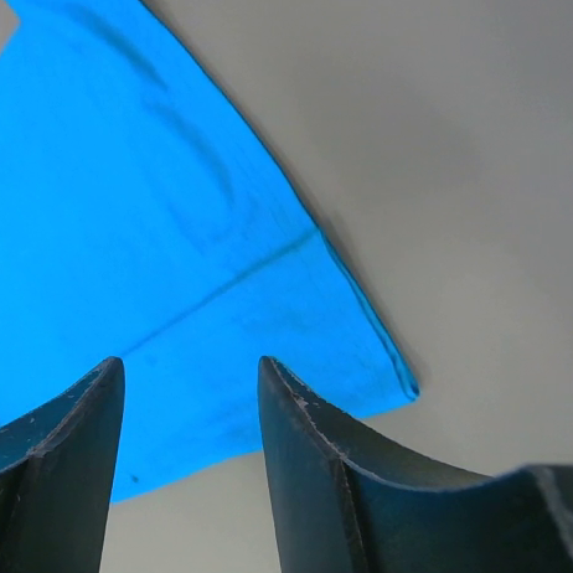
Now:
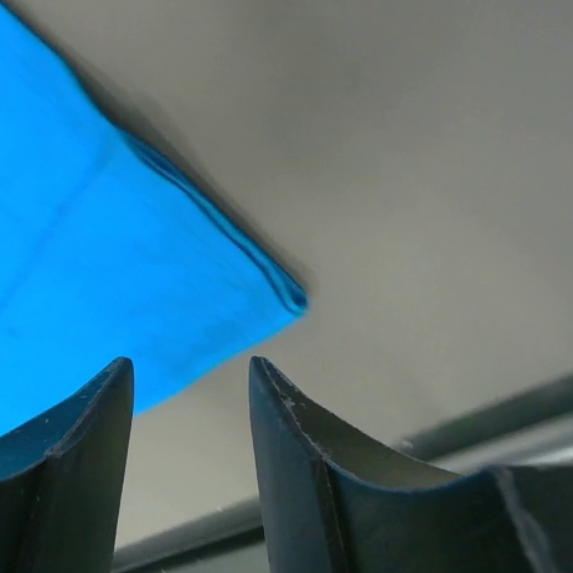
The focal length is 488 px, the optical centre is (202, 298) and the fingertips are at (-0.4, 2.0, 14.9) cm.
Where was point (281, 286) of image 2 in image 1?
[403, 374]
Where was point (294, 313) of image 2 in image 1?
[409, 398]
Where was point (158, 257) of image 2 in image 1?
[309, 329]
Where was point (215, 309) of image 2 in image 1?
[343, 381]
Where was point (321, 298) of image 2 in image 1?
[430, 390]
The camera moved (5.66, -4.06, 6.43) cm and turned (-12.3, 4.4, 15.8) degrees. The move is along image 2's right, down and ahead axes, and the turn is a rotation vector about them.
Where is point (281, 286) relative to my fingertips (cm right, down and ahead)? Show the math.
Match in image 1: (403, 374)
Lens distortion: small
Corrected for the turn = (403, 374) rotated by (12.3, -4.4, -15.8) degrees = (359, 218)
Shift in x = 359 - 281 = 78 px
Pixels from centre = 359 - 202 = 157 px
Depth = (focal length * move right - pixels from centre * move ahead) / shift = (488 * 5.66 - 157 * 6.43) / 78 = (2762.08 - 1009.51) / 78 = 1752.57 / 78 = 22.5 cm
Right of the camera = (x - centre x) * depth / focal length = (281 - 202) * 22.5 / 488 = 3.6 cm
Down from the camera = (y - centre y) * depth / focal length = (286 - 298) * 22.5 / 488 = -0.6 cm
Offset = (right, down, depth) - fingertips = (3.6, -0.6, 22.5) - (-0.4, 2.0, 14.9) = (4.0, -2.6, 7.6) cm
Would closing now pinch that exact spot? no
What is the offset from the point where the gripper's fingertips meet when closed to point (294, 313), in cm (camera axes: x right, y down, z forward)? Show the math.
Match in image 1: (409, 398)
Lens distortion: small
Corrected for the turn = (409, 398) rotated by (12.3, -4.4, -15.8) degrees = (369, 239)
Shift in x = 369 - 294 = 75 px
Pixels from centre = 369 - 202 = 167 px
Depth = (focal length * move right - pixels from centre * move ahead) / shift = (488 * 5.66 - 167 * 6.43) / 75 = (2762.08 - 1073.81) / 75 = 1688.27 / 75 = 22.5 cm
Right of the camera = (x - centre x) * depth / focal length = (294 - 202) * 22.5 / 488 = 4.2 cm
Down from the camera = (y - centre y) * depth / focal length = (313 - 298) * 22.5 / 488 = 0.7 cm
Offset = (right, down, depth) - fingertips = (4.2, 0.7, 22.5) - (-0.4, 2.0, 14.9) = (4.6, -1.3, 7.6) cm
Would closing now pinch that exact spot? no
